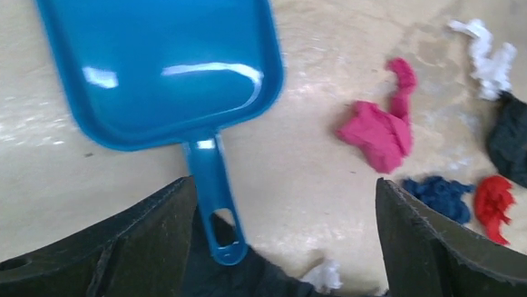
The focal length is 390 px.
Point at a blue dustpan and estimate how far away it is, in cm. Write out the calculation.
Location: (157, 16)
Endpoints: (77, 121), (283, 75)
Size in the image = sqrt((283 - 77)^2 + (121 - 75)^2) = 211 px
Actual size: about 11.2 cm
Distance from the camera = focal length * actual size / size in the image = 390 * 11.2 / 211 = 20.7 cm
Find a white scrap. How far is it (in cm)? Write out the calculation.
Location: (491, 66)
Endpoints: (474, 19), (505, 91)
Size in the image = sqrt((505 - 474)^2 + (91 - 19)^2) = 78 px
Actual size: about 5.9 cm
Distance from the camera = focal length * actual size / size in the image = 390 * 5.9 / 78 = 29.5 cm
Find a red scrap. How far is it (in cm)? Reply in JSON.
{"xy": [493, 200], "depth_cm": 29.2}
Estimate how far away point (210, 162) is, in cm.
21.7
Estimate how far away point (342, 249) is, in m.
0.27
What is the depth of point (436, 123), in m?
0.29
